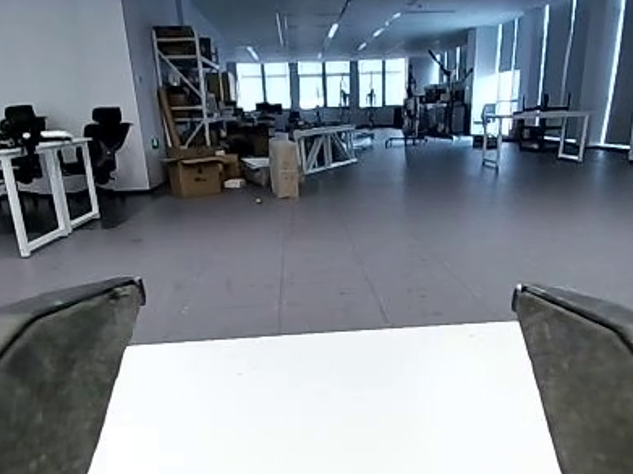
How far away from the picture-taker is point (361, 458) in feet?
0.930

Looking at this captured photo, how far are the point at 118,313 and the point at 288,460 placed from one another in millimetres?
229

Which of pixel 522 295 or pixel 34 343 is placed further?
pixel 522 295

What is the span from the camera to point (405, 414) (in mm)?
321

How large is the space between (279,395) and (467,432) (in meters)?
0.133

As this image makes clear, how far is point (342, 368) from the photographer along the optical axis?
38.2cm

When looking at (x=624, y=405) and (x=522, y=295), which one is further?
(x=522, y=295)

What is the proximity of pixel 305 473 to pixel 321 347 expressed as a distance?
0.147 meters

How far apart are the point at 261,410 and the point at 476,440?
14.5cm

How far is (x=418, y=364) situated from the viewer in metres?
0.379

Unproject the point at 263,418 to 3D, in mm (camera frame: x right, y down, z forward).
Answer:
(-36, 123, 326)

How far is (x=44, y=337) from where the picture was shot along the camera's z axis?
2.77 inches

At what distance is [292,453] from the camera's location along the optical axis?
0.292 meters

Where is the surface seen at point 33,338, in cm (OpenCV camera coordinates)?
(-3.8, 1.4, 6.8)

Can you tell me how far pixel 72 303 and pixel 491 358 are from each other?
36.5 cm

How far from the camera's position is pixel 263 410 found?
1.102 feet

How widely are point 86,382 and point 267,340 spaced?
35.7 cm

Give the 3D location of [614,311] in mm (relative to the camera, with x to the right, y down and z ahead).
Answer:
(45, 11, 71)

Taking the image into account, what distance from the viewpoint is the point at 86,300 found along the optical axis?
8.2 centimetres

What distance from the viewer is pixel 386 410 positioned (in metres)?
0.326
